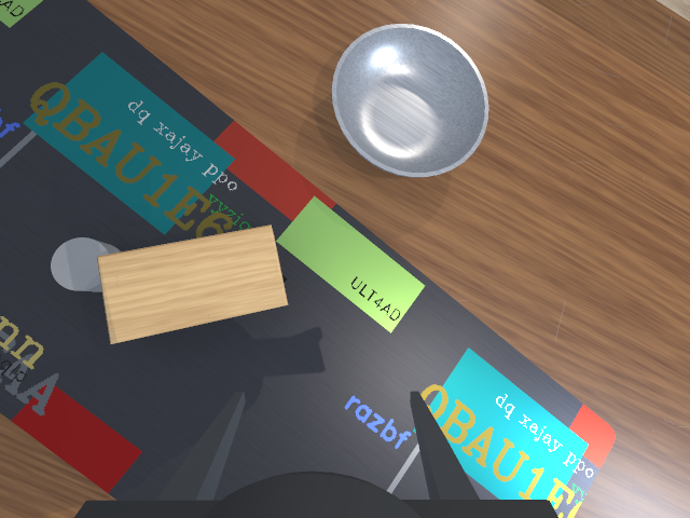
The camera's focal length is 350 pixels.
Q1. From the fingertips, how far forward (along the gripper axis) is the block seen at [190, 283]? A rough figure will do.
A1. Around 5 cm

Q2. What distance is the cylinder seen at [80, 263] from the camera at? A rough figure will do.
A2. Around 21 cm

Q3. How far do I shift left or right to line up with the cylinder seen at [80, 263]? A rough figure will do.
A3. 15 cm left

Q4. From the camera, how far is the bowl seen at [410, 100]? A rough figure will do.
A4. Around 27 cm

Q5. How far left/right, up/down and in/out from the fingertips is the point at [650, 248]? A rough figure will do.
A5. 26 cm right, 2 cm up and 15 cm forward

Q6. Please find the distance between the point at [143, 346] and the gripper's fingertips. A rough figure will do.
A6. Around 14 cm

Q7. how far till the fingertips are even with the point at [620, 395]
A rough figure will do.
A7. Around 9 cm

